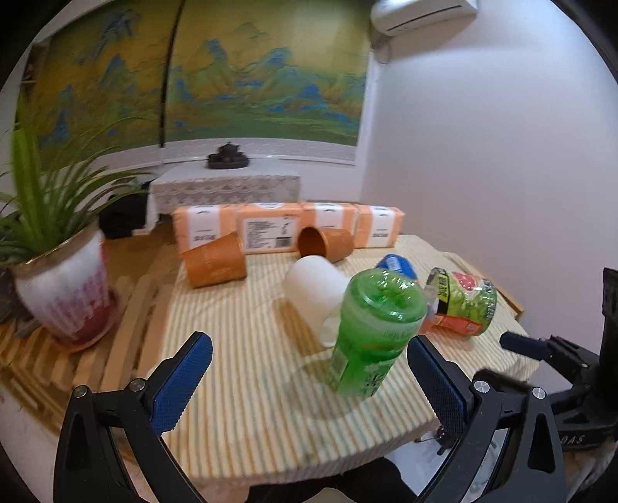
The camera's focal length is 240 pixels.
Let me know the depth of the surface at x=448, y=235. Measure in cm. 109.6
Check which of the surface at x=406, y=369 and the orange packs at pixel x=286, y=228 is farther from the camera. orange packs at pixel x=286, y=228
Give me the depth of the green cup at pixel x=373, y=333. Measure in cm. 15.4
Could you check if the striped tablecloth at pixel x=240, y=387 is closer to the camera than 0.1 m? no
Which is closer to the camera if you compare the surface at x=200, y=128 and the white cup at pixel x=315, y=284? white cup at pixel x=315, y=284
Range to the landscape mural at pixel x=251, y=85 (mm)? 1268
